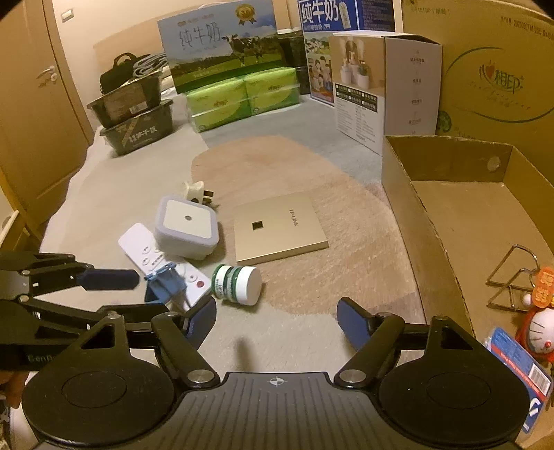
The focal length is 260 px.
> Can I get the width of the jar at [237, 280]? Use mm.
Roughly 41 mm.
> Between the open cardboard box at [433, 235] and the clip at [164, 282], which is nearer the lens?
The open cardboard box.
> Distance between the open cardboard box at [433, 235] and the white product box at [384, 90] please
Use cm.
Roughly 24 cm.
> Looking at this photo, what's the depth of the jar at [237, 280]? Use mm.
Roughly 196 mm.
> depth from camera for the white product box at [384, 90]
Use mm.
Roughly 281 mm.
